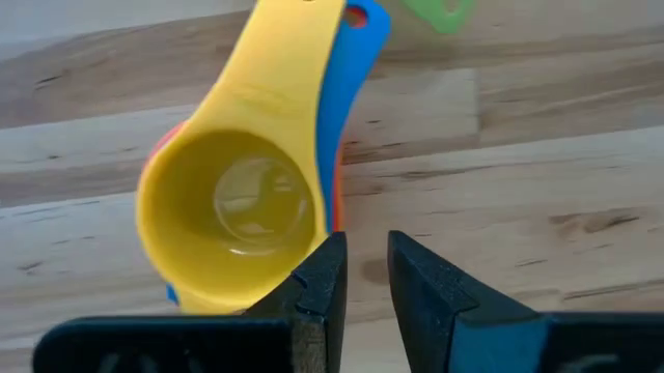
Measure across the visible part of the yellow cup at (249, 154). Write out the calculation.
Physical span ~ 5.7 cm
Edge pixels: (161, 148), (314, 160)
Span in pixels = sqrt((314 - 161)**2 + (160 - 148)**2) = 153 px
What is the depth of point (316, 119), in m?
0.124
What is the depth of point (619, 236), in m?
0.194
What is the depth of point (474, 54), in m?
0.179
